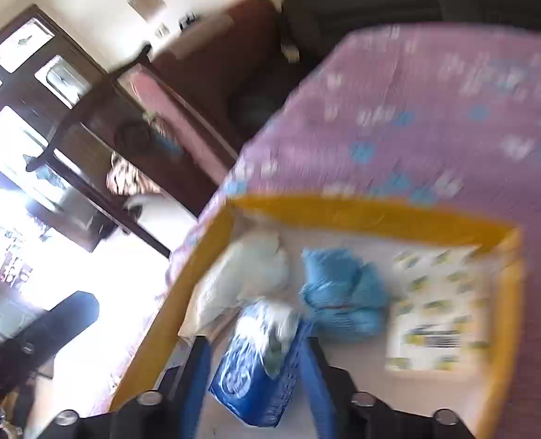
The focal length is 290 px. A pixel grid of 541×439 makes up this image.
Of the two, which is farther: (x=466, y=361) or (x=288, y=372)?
(x=288, y=372)

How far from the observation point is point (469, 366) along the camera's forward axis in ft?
0.330

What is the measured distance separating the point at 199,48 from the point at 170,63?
17.9 centimetres

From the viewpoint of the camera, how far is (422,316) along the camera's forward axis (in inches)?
5.11

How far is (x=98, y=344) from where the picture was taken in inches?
63.54

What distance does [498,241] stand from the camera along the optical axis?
0.124 metres

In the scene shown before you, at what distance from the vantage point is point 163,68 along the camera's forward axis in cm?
100.7

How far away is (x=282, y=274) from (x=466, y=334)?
0.130 metres

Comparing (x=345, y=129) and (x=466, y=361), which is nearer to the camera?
(x=466, y=361)

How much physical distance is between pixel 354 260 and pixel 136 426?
5.08 inches

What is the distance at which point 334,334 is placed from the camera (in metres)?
0.156

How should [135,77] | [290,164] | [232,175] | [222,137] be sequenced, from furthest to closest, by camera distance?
[135,77]
[222,137]
[232,175]
[290,164]

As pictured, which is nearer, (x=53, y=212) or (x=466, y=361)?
(x=466, y=361)

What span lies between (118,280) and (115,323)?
39.7cm

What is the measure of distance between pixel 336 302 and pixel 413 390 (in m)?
0.070

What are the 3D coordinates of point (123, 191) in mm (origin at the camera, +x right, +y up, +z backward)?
(-1295, 292, -2325)

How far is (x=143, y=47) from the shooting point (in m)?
0.636

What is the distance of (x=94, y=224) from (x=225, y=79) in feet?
7.290

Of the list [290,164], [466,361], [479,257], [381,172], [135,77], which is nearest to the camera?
[466,361]

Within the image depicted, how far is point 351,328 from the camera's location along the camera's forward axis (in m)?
0.146

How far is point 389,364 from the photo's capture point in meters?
0.125

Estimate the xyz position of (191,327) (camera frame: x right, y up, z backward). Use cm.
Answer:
(-5.9, -8.0, -19.8)

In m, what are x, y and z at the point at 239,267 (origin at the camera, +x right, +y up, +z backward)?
(-0.022, -0.035, -0.205)
